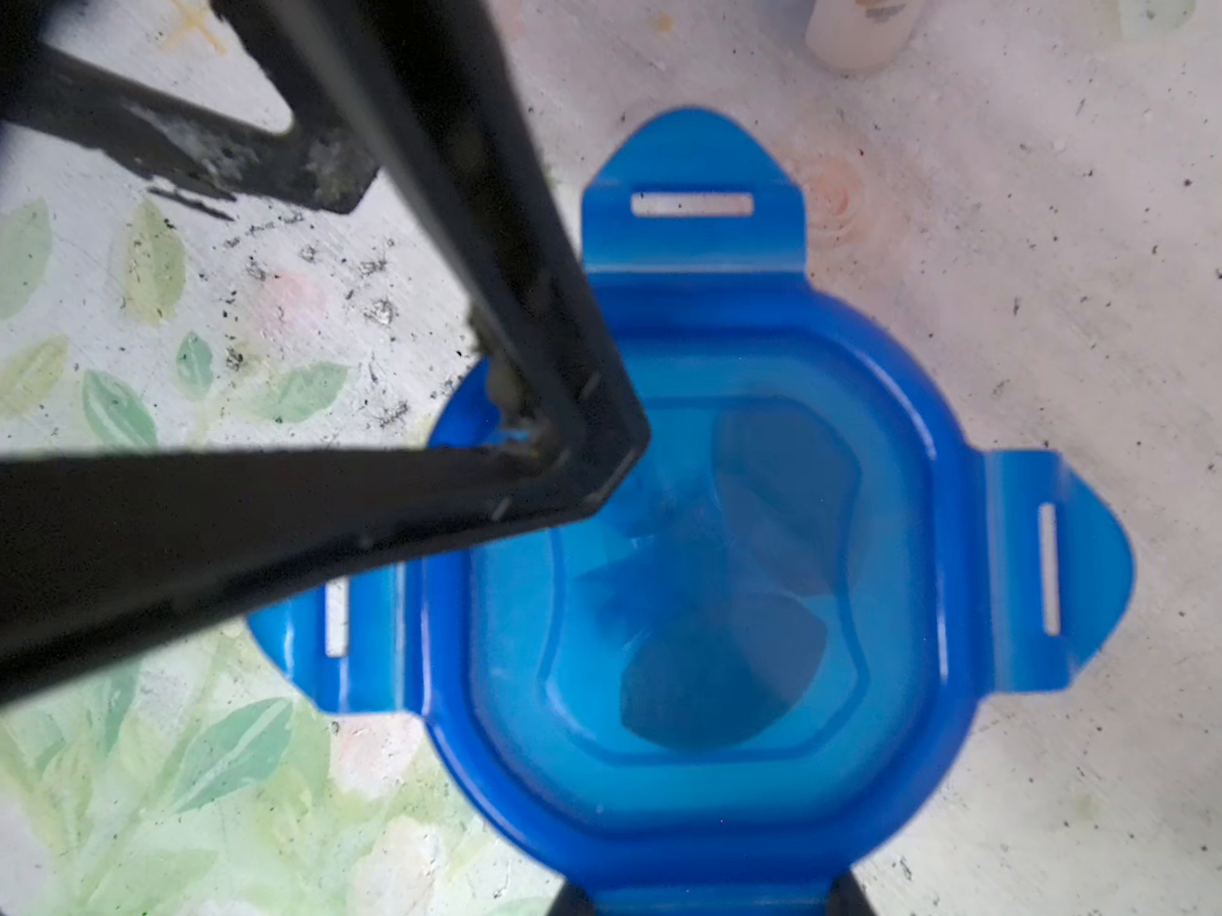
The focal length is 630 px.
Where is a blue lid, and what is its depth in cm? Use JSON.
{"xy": [624, 723], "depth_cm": 8.7}
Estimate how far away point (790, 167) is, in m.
0.24
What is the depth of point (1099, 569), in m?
0.08
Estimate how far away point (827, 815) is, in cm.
8.8
